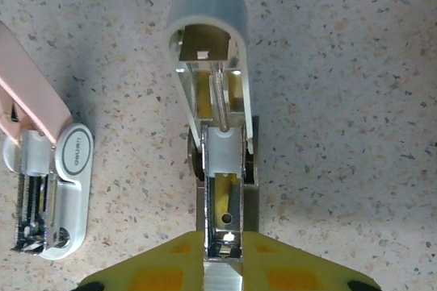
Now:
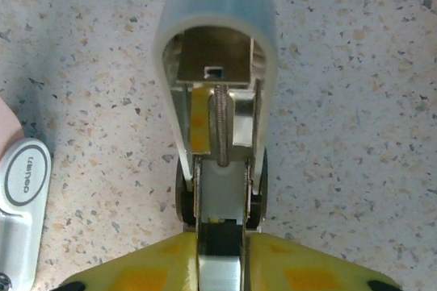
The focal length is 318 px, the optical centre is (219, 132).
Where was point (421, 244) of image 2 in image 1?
[395, 201]
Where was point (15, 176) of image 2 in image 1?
[69, 152]
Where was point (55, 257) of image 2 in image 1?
[100, 217]
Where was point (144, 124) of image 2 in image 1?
[164, 109]
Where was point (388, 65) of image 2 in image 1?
[365, 51]
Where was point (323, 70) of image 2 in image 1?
[309, 58]
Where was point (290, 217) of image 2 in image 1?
[285, 180]
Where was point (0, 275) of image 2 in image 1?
[61, 229]
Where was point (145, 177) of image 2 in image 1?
[167, 152]
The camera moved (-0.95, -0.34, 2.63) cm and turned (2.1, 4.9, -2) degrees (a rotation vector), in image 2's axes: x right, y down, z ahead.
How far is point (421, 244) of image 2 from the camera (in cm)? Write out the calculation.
In image 1: (395, 201)
Lens distortion: small
Without the rotation = (395, 201) rotated by (-2.1, -4.9, 2) degrees = (360, 216)
Parallax in x = 360 - 421 = -61 px
Pixels from centre = 360 - 219 = 141 px
Depth = (focal length × move right - pixels from centre × move ahead) / parallax = (318 × (-0.95) - 141 × 2.63) / (-61) = (-302.1 - 370.83) / (-61) = -672.93 / (-61) = 11.0 cm
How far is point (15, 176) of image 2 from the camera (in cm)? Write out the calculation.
In image 1: (69, 152)
Lens distortion: small
Without the rotation = (69, 152) rotated by (-2.1, -4.9, 2) degrees = (33, 159)
Parallax in x = 33 - 15 = 18 px
Pixels from centre = 33 - 219 = -186 px
Depth = (focal length × move right - pixels from centre × move ahead) / parallax = (318 × (-0.95) - (-186) × 2.63) / 18 = (-302.1 - (-489.18)) / 18 = 187.08 / 18 = 10.4 cm
